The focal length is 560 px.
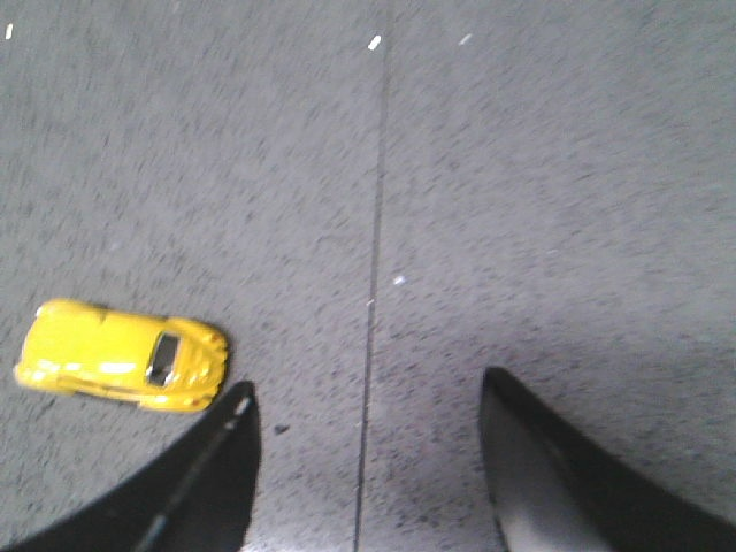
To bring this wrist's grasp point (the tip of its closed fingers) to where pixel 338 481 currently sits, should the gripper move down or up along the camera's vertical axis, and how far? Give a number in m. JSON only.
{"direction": "down", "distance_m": 0.072}

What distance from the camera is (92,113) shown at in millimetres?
376

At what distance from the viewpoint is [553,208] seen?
31.5 centimetres

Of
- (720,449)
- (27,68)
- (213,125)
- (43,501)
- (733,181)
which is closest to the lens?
(720,449)

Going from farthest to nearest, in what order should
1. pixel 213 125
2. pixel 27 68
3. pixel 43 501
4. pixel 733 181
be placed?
pixel 27 68, pixel 213 125, pixel 733 181, pixel 43 501

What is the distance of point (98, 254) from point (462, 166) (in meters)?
0.22

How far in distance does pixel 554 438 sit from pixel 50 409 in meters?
0.29

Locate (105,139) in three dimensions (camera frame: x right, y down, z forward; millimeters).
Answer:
(-166, -79, 366)

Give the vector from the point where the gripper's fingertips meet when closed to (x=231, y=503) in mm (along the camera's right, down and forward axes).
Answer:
(-24, 7, -25)

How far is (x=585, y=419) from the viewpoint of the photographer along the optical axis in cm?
27.1

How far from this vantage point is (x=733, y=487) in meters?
0.25

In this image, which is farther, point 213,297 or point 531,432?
point 213,297

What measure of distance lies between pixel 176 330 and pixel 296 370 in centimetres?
6.3

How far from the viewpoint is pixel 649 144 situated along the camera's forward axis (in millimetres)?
325

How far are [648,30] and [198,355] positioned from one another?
1.088ft

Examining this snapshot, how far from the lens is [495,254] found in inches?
12.14

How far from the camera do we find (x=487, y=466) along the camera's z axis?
0.11 meters

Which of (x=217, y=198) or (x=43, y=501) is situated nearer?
(x=43, y=501)

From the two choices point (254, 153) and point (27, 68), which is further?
point (27, 68)

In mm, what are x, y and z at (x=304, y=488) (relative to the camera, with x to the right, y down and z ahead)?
(-29, 108, 272)

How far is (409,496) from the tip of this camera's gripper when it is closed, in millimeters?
169

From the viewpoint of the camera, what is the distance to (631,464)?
261 mm

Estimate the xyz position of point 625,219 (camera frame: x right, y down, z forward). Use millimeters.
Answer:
(141, -24, 309)

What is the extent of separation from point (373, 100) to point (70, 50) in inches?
8.71

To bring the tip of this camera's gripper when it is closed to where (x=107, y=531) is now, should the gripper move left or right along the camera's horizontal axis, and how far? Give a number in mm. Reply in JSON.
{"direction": "left", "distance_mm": 33}

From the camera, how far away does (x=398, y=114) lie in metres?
0.35

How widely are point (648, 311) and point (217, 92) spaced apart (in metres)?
0.29
